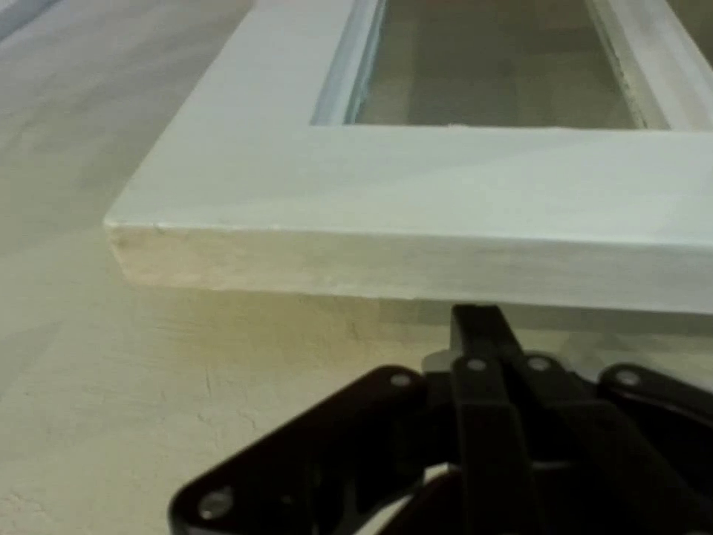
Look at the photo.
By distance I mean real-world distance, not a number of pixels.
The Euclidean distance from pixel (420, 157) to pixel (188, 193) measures seven centimetres.
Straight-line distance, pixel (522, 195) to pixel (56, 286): twenty-seven centimetres.
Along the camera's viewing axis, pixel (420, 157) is sixteen centimetres out.
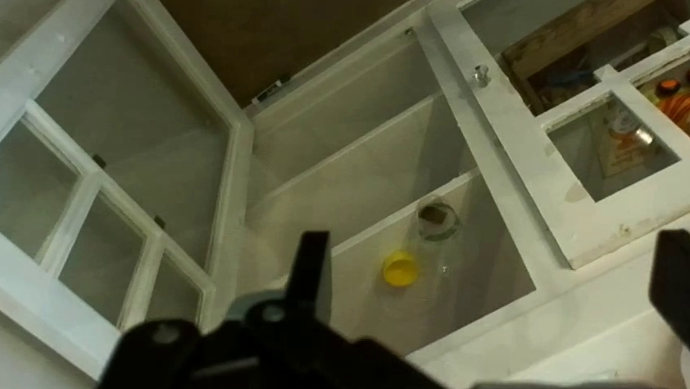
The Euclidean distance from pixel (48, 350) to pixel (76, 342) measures ten centimetres.
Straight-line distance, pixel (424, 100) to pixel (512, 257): forty-one centimetres.
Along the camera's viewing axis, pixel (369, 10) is one hundred forty-five centimetres out.
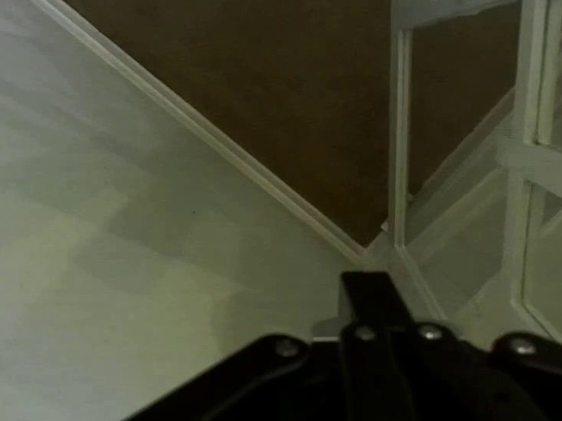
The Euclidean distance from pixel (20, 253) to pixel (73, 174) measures eighteen centimetres.
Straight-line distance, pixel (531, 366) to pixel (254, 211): eighty-one centimetres.
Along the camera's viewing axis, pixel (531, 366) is eleven centimetres out.
